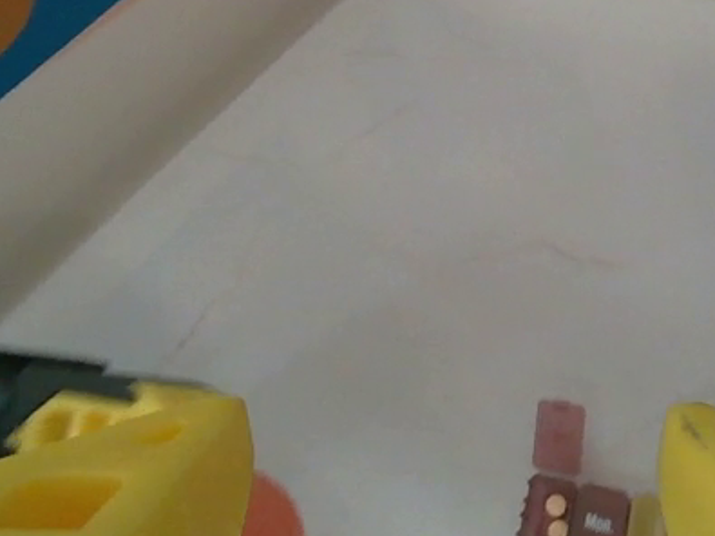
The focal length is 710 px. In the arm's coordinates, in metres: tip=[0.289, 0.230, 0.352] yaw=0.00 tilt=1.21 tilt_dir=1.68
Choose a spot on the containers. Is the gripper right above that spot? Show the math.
Containers: pixel (580, 527)
Spot straight below the gripper: below the picture
Offset right in the picture: about -0.024 m
Offset up in the picture: about 0.074 m
Picture right, in the arm's axes = (cos(yaw), sin(yaw)) = (cos(0.00), sin(0.00)) = (1.000, 0.000)
Picture up, in the arm's axes = (-sin(yaw), cos(yaw)) = (0.000, 1.000)
Move = offset right * picture right + offset up * picture up = -0.024 * (1.000, 0.000) + 0.074 * (0.000, 1.000) = (-0.024, 0.074) m
Target = tip + move = (0.289, 0.230) + (-0.024, 0.074) = (0.265, 0.304) m
Length of the move = sqrt((-0.024)^2 + 0.074^2) = 0.078 m
Lined up (within 0.02 m)? 0.078 >= 0.02, so no
